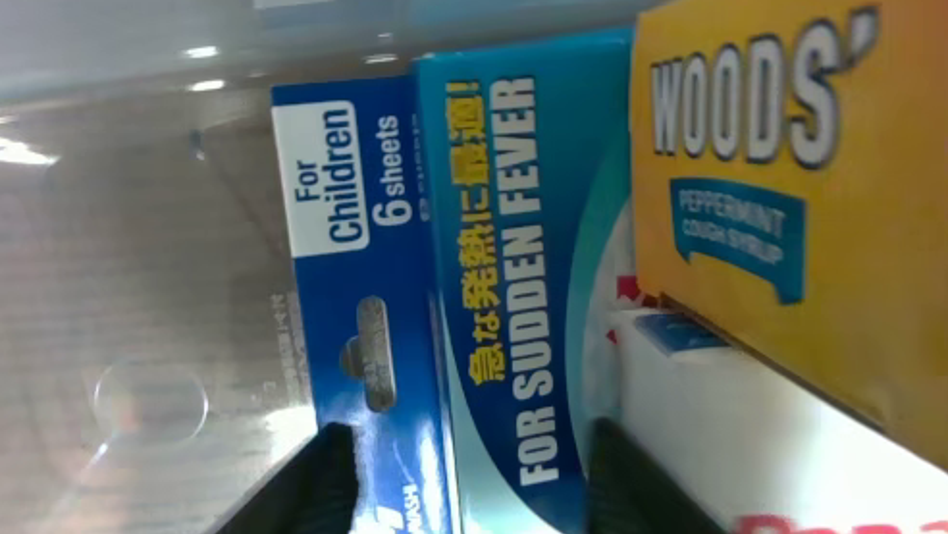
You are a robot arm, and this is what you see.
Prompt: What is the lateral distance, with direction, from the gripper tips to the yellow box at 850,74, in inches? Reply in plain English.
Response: Lining my fingers up with the yellow box at 850,74 takes a sideways move of 1.2 in right.

